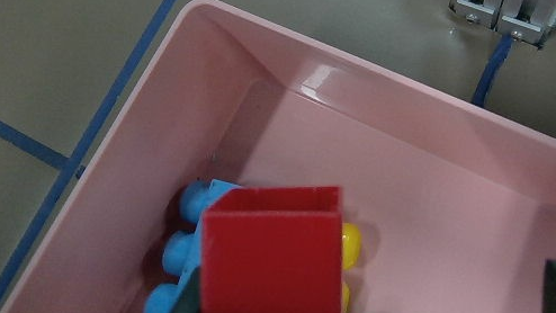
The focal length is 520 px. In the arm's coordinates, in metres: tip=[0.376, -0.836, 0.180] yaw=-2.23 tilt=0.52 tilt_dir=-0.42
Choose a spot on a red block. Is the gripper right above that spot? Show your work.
Red block: at (270, 240)
Where the gripper would land: (404, 287)
Offset right in the image ≈ -0.021 m
Offset up in the image ≈ 0.005 m
Image right, in the arm's axes = (cos(yaw), sin(yaw)) = (cos(-2.23), sin(-2.23)) = (-0.612, -0.790)
Image up, in the arm's axes = (-sin(yaw), cos(yaw)) = (0.790, -0.612)
Move = offset right · image right + offset up · image up = -0.021 · (-0.612, -0.790) + 0.005 · (0.790, -0.612) = (0.017, 0.014) m
New position = tip + move = (0.376, -0.836) + (0.017, 0.014) = (0.393, -0.822) m
Distance to move = √(0.017² + 0.014²) = 0.022 m
Lined up (within 0.02 m)? 0.022 ≥ 0.02, so no
